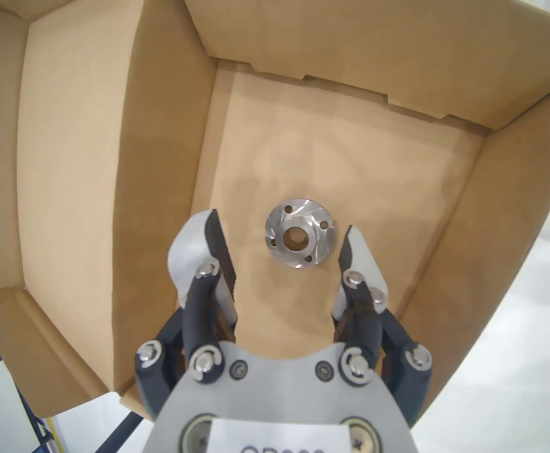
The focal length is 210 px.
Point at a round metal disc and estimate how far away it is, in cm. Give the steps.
Location: (316, 246)
Edge pixels: (264, 233), (335, 233)
Span in the image = 335 - 264 = 71 px
Physical span: about 5.5 cm
Distance = focal length * physical span / span in the image = 210 * 5.5 / 71 = 16.3 cm
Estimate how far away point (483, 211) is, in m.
0.115
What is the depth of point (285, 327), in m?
0.194
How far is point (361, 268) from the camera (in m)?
0.098
